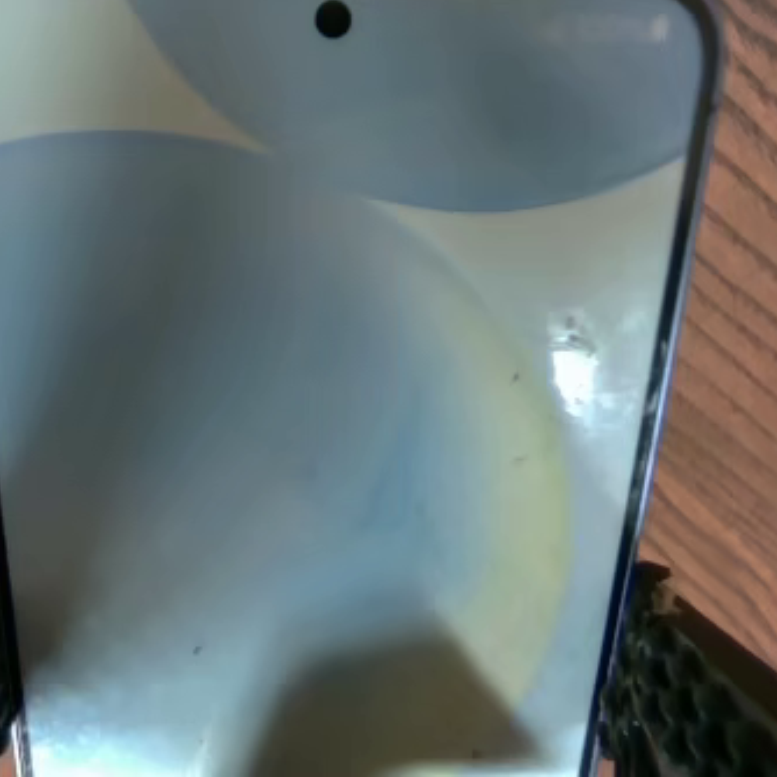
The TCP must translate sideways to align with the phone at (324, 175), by 4 mm right.
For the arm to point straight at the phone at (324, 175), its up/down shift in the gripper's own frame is 57 mm up.
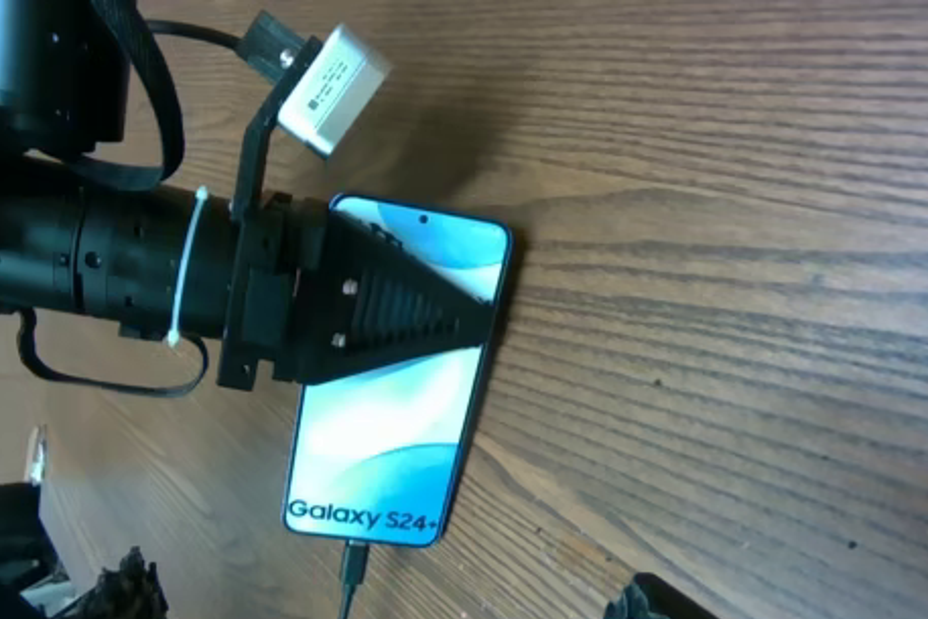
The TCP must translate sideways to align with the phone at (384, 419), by 10 mm left.
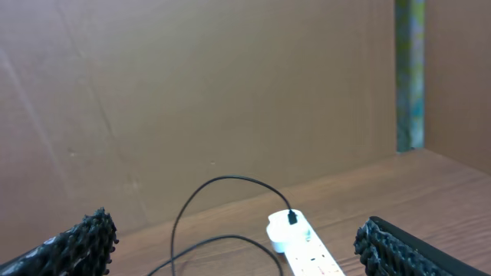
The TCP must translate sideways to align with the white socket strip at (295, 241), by 83 mm right.
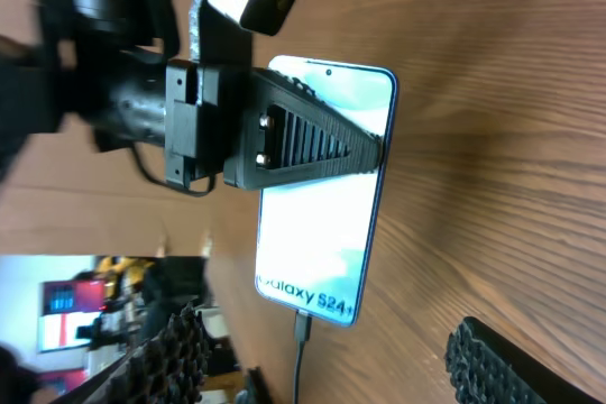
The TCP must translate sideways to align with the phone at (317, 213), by 13 mm left.
